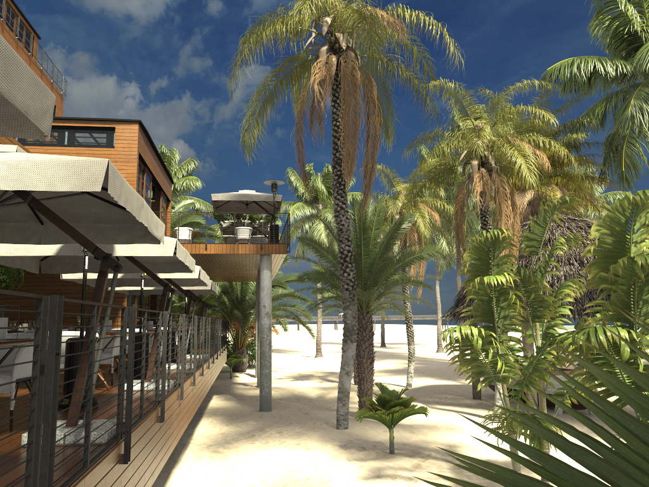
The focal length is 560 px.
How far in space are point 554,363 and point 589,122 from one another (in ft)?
59.3

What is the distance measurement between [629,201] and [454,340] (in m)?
2.78

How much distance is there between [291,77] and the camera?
16839 millimetres

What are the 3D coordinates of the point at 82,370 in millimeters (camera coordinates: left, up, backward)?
(1879, -1066, -4366)

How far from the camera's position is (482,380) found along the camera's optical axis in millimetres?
8303

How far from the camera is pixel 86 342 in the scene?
14.4 ft

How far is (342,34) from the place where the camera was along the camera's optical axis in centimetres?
1445

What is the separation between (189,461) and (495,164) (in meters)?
11.6

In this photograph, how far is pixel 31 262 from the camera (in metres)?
8.48

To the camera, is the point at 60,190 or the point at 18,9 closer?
the point at 60,190

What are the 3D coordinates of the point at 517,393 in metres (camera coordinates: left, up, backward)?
(-2.93, -2.44, -8.54)

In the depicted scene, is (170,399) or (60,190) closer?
(60,190)

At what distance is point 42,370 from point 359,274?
1332cm

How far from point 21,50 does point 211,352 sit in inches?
895

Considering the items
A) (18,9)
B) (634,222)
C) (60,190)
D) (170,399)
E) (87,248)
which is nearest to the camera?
(60,190)

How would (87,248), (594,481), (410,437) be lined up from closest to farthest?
1. (594,481)
2. (87,248)
3. (410,437)

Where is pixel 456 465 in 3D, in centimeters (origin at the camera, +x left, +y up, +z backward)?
(-24, -42, -100)

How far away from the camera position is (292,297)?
1241 inches

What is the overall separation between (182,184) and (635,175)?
1147 inches

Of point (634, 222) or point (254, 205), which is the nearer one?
point (634, 222)

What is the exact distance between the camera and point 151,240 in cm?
579

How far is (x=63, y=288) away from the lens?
1637 cm

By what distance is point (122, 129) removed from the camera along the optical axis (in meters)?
17.3
